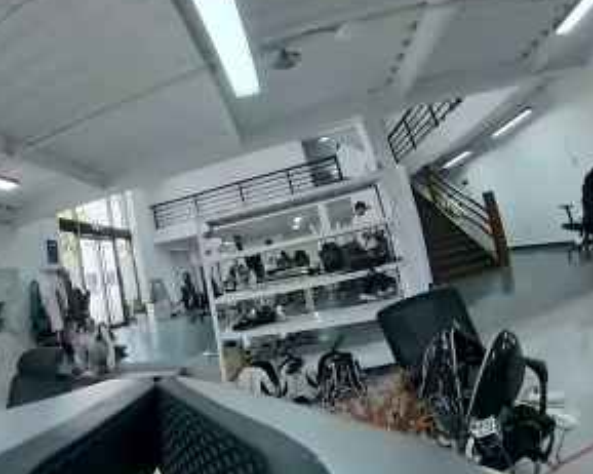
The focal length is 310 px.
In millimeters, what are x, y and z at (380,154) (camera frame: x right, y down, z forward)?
(955, -883, 3585)

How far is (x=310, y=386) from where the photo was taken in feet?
8.721

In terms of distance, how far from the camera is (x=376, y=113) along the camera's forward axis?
3646 mm

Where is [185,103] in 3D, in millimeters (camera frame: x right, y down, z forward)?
(-961, -1274, 2635)

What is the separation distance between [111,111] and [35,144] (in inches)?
33.53

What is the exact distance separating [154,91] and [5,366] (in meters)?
3.968

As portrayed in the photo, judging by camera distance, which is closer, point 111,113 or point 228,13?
point 228,13

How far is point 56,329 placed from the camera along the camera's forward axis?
12.143 ft

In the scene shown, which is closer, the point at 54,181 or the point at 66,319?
the point at 54,181

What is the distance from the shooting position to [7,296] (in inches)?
110.70

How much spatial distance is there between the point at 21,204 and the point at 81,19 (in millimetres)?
3761

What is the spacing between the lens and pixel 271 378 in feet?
8.729

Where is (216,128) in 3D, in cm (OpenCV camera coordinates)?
(-84.8, -125.4, 335.8)

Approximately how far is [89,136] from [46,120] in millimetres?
565

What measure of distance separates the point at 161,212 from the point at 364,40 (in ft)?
14.776

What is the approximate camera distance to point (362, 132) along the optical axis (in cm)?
371.9

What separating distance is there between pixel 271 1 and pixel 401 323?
202.2 cm

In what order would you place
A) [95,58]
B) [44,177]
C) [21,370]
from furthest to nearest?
1. [44,177]
2. [95,58]
3. [21,370]

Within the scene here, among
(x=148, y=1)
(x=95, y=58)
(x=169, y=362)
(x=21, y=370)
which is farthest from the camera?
(x=169, y=362)

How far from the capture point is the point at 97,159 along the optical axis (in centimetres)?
300.9

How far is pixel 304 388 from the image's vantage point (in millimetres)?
2653

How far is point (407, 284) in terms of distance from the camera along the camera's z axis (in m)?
3.477

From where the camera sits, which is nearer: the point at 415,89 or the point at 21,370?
the point at 21,370
